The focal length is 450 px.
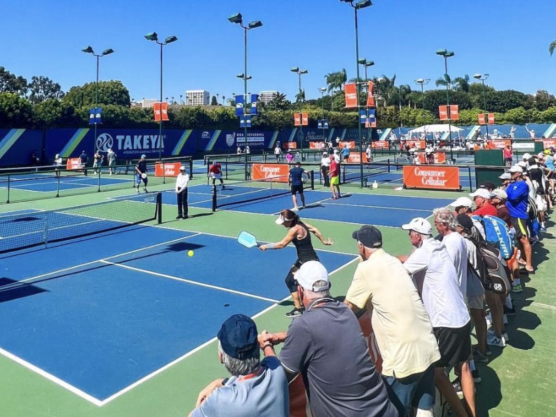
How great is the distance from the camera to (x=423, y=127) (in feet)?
141

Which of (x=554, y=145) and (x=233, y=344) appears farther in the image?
(x=554, y=145)

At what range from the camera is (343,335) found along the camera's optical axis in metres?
2.86

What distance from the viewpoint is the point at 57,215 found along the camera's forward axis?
17741mm

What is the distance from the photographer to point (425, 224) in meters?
4.30

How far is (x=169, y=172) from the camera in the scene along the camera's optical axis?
30136 millimetres

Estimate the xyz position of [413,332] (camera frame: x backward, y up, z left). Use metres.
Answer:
(-3.41, -0.96, -1.04)

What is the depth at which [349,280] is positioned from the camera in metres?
9.10

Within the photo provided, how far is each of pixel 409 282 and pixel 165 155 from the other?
4857cm

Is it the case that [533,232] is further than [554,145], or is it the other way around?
[554,145]

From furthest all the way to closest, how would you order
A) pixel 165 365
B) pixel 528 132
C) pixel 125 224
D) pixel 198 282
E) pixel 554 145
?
1. pixel 528 132
2. pixel 554 145
3. pixel 125 224
4. pixel 198 282
5. pixel 165 365

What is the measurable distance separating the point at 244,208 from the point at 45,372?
1311 cm

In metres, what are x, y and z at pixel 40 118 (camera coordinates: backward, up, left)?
(-40.98, 8.18, 21.59)

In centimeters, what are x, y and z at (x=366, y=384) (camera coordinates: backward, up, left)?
(-285, -113, -57)

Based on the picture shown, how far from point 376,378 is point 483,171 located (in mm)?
17633

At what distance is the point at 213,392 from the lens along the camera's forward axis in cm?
255

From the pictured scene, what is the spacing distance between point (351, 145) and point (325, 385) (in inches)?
2114

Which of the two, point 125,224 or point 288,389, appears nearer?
point 288,389

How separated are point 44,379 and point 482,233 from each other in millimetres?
5993

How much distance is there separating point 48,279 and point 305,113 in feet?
128

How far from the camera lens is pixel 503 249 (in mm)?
6202

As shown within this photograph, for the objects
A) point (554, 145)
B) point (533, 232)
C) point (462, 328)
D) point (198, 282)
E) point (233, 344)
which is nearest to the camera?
point (233, 344)

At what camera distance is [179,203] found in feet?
53.2
